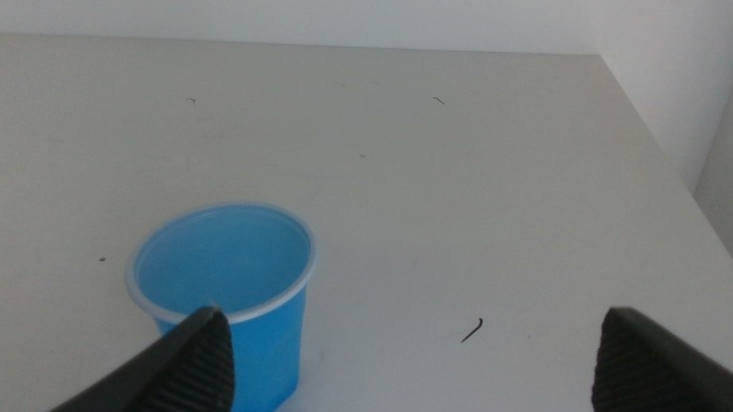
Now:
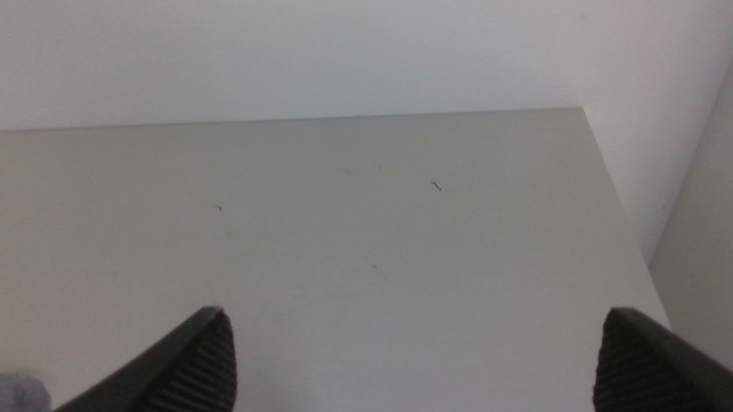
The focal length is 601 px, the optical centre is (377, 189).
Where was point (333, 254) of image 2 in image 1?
[316, 142]
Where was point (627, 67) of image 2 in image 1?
[651, 10]
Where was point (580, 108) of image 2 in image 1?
[599, 56]
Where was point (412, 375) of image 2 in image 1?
[397, 243]
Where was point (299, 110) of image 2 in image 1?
[296, 34]
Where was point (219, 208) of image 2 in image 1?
[193, 101]
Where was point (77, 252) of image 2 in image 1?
[25, 123]
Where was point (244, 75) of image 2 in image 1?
out of view
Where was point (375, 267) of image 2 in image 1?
[363, 155]
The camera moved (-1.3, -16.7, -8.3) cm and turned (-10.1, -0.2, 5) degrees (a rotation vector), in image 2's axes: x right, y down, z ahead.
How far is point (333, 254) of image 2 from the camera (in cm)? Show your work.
Match in image 1: (316, 142)
Lens distortion: small
Without the rotation = (316, 142) rotated by (10.1, 0.2, -5) degrees = (308, 39)
Parallax in y = 39 − 254 = -215 px
Pixels from centre = 39 − 189 = -150 px
Depth = (focal length × move down − pixels from centre × move ahead) / parallax = (601 × (-16.7) − (-150) × (-8.3)) / (-215) = (-10036.7 − 1245) / (-215) = -11281.7 / (-215) = 52.5 cm
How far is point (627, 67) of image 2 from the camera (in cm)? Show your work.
Match in image 1: (651, 10)
Lens distortion: small
Without the rotation = (651, 10) rotated by (10.1, 0.2, -5) degrees = (652, -139)
Parallax in y = -139 − 67 = -206 px
Pixels from centre = -139 − 189 = -328 px
Depth = (focal length × move down − pixels from centre × move ahead) / parallax = (601 × (-16.7) − (-328) × (-8.3)) / (-206) = (-10036.7 − 2722.4) / (-206) = -12759.1 / (-206) = 61.9 cm
